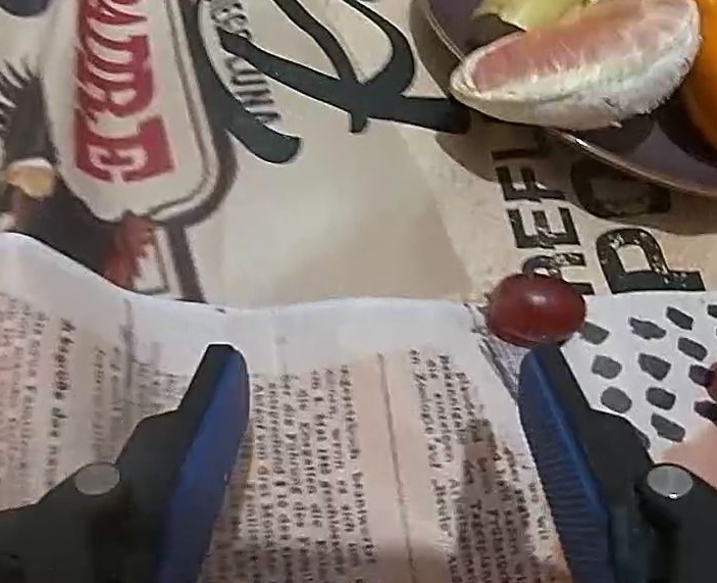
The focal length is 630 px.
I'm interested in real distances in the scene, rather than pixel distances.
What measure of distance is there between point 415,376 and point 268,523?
0.184 feet

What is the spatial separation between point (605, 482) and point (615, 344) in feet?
0.358

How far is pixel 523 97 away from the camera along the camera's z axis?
0.580ft

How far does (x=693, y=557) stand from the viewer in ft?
0.213

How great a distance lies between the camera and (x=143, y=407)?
0.503 feet

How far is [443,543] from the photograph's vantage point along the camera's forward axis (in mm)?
147

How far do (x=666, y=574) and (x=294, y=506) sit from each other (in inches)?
3.93

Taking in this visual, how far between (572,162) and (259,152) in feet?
0.374

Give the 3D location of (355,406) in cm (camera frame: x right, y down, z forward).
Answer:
(-0.1, 3.1, 16.6)

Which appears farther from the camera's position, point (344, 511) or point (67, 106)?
point (67, 106)

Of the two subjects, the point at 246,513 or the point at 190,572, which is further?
the point at 246,513

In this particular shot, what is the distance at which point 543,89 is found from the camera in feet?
0.578

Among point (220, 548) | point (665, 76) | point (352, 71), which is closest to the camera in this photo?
point (220, 548)

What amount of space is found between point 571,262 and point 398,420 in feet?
0.264

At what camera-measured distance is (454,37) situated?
0.694ft

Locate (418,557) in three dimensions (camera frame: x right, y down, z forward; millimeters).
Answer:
(14, 66, 144)

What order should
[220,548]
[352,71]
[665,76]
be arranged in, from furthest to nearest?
1. [352,71]
2. [665,76]
3. [220,548]

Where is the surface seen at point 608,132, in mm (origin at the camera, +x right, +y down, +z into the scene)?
(91, -56, 211)

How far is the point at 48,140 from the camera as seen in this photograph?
17.0 centimetres

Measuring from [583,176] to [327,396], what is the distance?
12.5cm

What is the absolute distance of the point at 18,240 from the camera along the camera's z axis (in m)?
0.151

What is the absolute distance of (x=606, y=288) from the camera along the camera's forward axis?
19.3cm

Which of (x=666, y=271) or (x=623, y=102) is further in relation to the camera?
(x=666, y=271)
